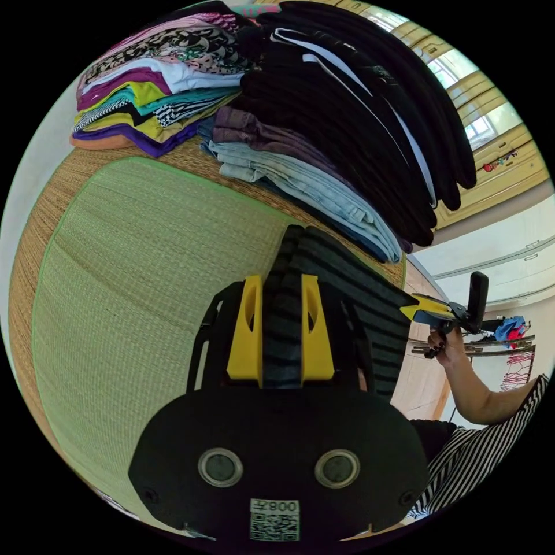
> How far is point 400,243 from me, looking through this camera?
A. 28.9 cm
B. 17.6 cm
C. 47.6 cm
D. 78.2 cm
A
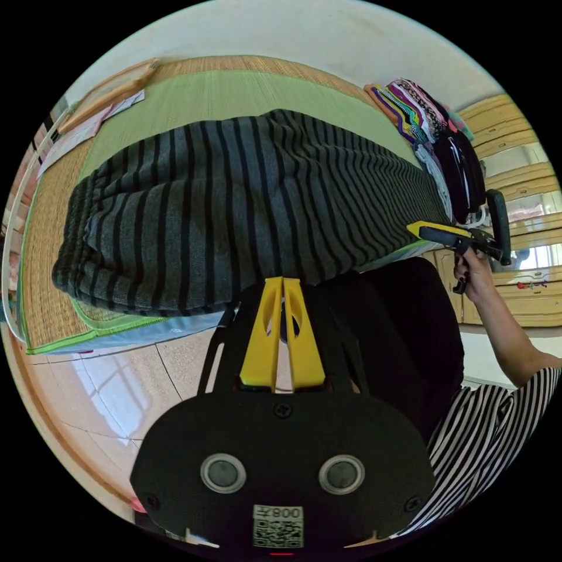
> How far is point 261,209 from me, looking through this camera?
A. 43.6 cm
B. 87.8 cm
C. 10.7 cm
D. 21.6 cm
D
